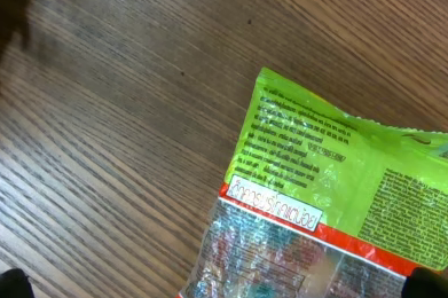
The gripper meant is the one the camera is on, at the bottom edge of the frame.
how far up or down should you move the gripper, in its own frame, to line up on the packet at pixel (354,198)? down: 3.0 centimeters
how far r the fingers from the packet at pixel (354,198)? 11.8 centimeters
